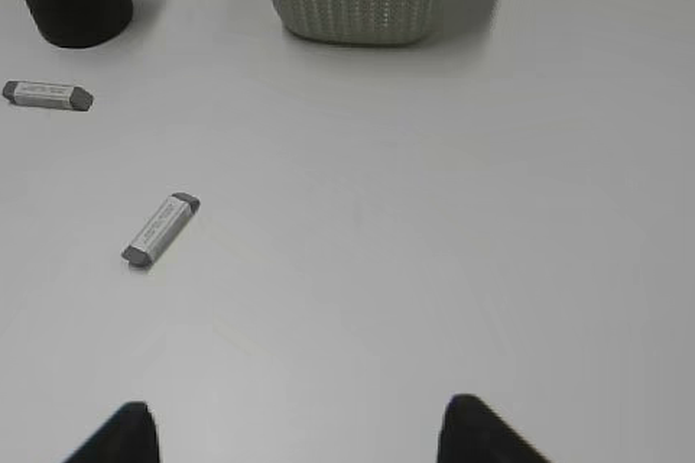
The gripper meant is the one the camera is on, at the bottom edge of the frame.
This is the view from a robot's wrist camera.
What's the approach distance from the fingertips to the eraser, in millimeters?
330 millimetres
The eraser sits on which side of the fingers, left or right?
left
